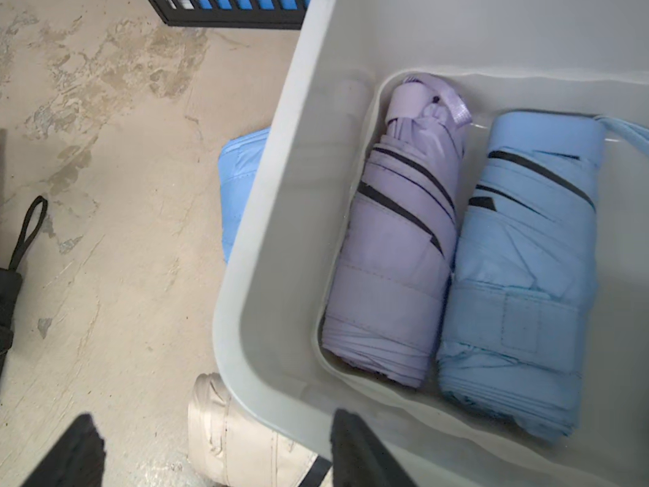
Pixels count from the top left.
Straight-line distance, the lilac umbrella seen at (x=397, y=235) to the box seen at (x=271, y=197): 96 mm.
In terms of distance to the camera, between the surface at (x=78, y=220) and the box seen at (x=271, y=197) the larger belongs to the surface at (x=78, y=220).
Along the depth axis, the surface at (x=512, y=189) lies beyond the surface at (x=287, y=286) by 65 mm.
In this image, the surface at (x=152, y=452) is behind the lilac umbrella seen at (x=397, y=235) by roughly 52 mm.
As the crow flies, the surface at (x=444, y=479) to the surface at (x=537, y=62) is 219 mm.
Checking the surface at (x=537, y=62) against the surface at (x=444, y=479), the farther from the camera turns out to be the surface at (x=537, y=62).
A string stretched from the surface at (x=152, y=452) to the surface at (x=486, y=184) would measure 276 mm.
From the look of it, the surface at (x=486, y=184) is 265 mm from the camera.
